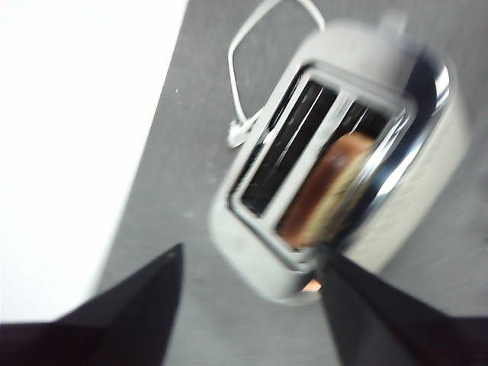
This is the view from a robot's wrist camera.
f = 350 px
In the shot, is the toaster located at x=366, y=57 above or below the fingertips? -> The toaster located at x=366, y=57 appears above the fingertips in the shot.
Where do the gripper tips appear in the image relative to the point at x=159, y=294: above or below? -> In the image, the gripper tips are above the point at x=159, y=294.
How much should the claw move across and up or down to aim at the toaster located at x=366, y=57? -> You point straight at the toaster located at x=366, y=57 after moving 3.9 inches right and 2.7 inches up.
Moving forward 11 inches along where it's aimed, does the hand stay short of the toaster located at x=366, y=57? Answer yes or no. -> No
